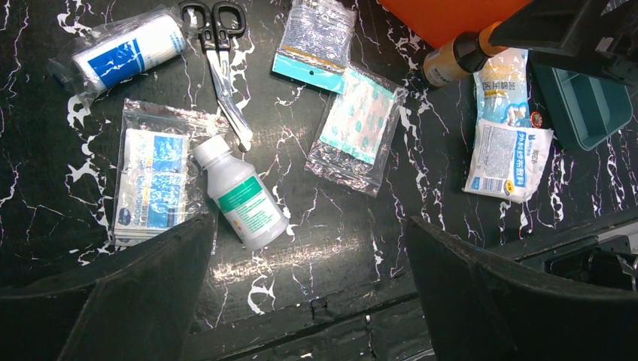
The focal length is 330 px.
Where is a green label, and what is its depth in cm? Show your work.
Location: (249, 188)
Opposite edges: (219, 208), (258, 182)
Span in pixels = √((258 − 219)² + (208 − 182)²) = 47 px
Physical span ≈ 3.9 cm
Distance from the camera = focal length × physical span / span in pixels = 330 × 3.9 / 47 = 27.4 cm
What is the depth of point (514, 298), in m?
0.070
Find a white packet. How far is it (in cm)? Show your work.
Location: (510, 154)
Opposite edges: (501, 197), (515, 127)
Span in pixels = √((515 − 501)² + (197 − 127)²) = 71 px
Physical span ≈ 8.9 cm
Distance from the camera = focal length × physical span / span in pixels = 330 × 8.9 / 71 = 41.4 cm
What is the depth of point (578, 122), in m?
0.505
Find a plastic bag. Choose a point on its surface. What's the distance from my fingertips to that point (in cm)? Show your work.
Where the fingertips would meet: at (307, 222), depth ≈ 14.9 cm
Plastic bag: at (348, 152), depth ≈ 35.2 cm
Forward = object depth − fingertip depth = 35.2 − 14.9 = 20.3 cm
Right of the fingertips ≈ 4.1 cm
Down from the fingertips ≈ -5.1 cm
Straight-line distance = √(forward² + right² + down²) = √(20.3² + 4.1² + (-5.1)²) = 21.3 cm
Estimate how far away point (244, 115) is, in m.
0.315
